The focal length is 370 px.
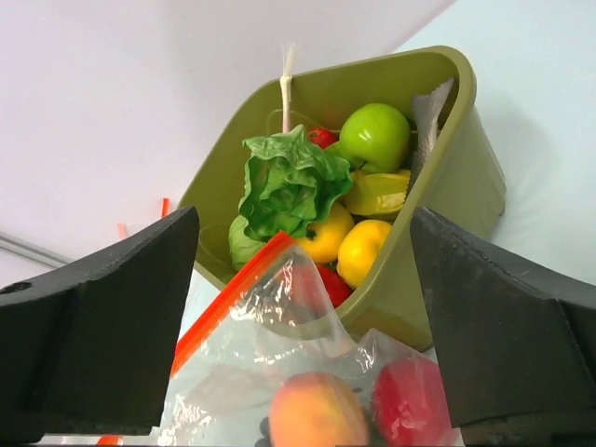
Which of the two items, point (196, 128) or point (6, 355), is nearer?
point (6, 355)

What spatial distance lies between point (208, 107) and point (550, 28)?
536 mm

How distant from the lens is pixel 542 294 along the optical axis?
0.07 meters

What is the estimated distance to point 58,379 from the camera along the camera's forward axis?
0.07 metres

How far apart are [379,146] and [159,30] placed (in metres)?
0.41

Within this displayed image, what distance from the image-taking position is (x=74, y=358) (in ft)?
0.25

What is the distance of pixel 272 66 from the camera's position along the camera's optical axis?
2.056 feet

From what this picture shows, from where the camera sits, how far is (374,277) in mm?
238

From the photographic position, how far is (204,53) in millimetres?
596

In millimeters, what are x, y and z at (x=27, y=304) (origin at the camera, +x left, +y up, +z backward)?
(48, -14, -63)

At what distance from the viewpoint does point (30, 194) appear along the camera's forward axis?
699 millimetres

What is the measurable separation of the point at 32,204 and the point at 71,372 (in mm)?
805

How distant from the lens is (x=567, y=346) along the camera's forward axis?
6.4 cm

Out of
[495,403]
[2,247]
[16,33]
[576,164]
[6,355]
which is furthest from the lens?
[2,247]

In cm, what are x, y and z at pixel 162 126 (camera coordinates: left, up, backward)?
(25.5, 18.2, -66.0)

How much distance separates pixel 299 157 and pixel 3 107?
54.6 centimetres

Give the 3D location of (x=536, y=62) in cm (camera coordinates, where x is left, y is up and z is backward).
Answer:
(-31.3, 21.9, -48.1)

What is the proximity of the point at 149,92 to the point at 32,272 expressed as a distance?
20.62 inches

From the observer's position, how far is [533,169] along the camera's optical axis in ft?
1.31

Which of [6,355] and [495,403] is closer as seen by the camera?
[6,355]

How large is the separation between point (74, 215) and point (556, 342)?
0.85 m

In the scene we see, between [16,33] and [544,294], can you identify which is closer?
[544,294]

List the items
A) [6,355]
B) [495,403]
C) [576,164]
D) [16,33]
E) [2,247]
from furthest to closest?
[2,247] > [16,33] > [576,164] > [495,403] > [6,355]
